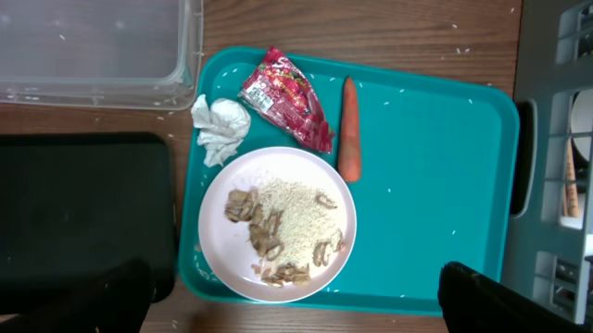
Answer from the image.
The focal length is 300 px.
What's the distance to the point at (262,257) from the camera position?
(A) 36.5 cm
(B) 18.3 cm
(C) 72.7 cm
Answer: A
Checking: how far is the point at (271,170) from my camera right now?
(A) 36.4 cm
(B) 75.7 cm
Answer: A
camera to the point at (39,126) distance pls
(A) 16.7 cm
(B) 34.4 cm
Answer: B
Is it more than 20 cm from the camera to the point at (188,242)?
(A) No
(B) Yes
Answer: B
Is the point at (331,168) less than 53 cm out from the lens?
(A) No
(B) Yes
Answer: B
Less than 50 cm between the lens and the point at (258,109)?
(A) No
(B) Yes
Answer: B
